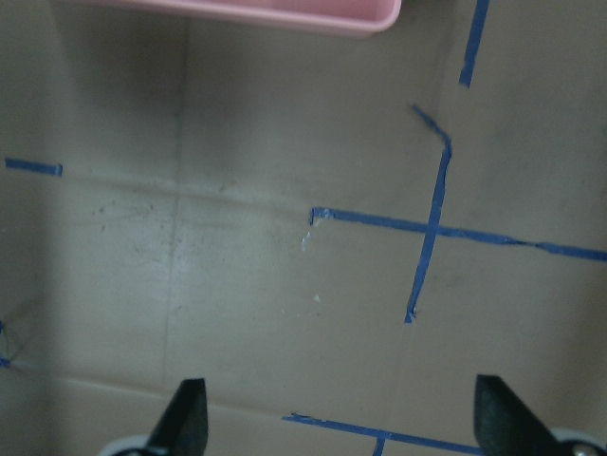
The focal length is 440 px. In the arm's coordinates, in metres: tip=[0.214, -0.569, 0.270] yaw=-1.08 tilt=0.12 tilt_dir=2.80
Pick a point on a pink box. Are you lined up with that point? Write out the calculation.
Pink box: pixel (315, 18)
Going straight down, the gripper lands at: (343, 232)
Offset right in the image: about -0.016 m
Offset up in the image: about 0.169 m
Image right, in the arm's axes = (cos(yaw), sin(yaw)) = (cos(-1.08), sin(-1.08)) = (0.471, -0.882)
Image up, in the arm's axes = (-sin(yaw), cos(yaw)) = (0.882, 0.471)
Move = offset right * image right + offset up * image up = -0.016 * (0.471, -0.882) + 0.169 * (0.882, 0.471) = (0.142, 0.094) m
New position = tip + move = (0.214, -0.569) + (0.142, 0.094) = (0.356, -0.475) m
Length of the move = sqrt(0.142^2 + 0.094^2) = 0.170 m
Lined up (within 0.02 m)? 0.170 >= 0.02, so no
